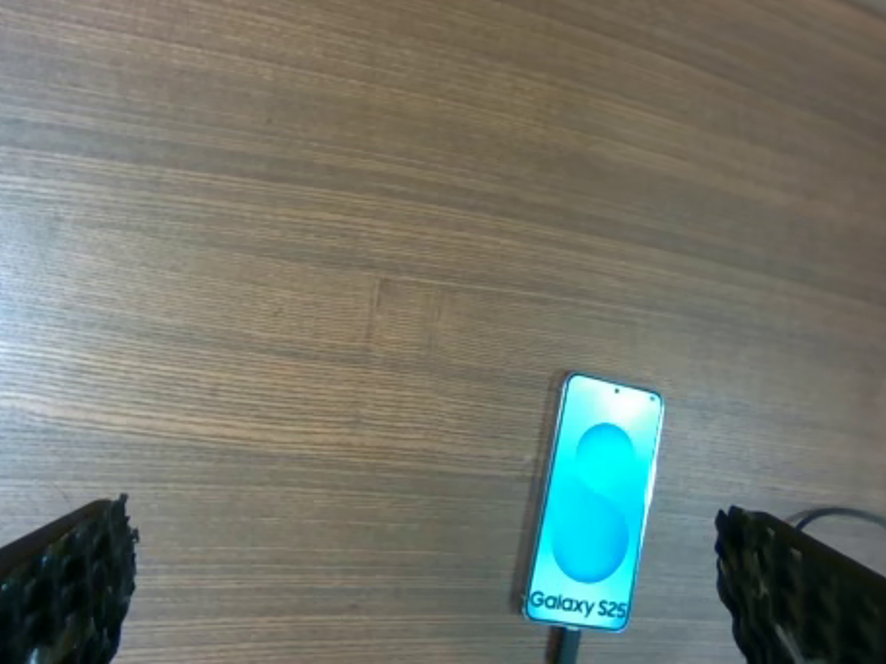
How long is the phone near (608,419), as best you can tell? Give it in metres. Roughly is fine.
I'd say 0.15 m.
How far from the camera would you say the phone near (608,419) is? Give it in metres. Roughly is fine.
The depth is 0.39 m.
